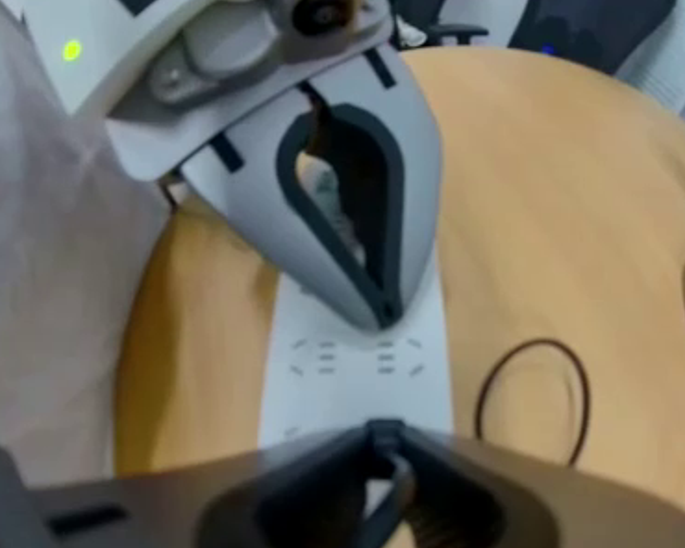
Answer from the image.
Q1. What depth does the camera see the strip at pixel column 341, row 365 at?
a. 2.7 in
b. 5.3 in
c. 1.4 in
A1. b.

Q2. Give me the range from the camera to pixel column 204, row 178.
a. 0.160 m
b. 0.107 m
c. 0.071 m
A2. b.

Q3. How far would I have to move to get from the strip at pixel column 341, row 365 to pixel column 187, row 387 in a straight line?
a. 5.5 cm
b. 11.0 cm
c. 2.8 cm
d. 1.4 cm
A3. b.

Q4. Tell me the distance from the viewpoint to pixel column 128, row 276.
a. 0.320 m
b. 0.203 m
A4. b.

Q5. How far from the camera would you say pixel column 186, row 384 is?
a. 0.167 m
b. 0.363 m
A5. a.

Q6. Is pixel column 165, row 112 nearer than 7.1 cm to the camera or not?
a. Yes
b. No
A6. b.

